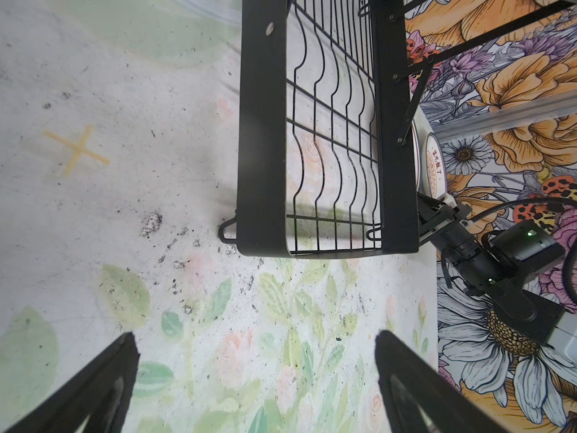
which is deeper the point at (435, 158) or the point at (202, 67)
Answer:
The point at (435, 158).
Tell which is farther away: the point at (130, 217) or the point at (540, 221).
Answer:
The point at (540, 221).
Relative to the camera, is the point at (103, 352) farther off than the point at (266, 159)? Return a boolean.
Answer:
False
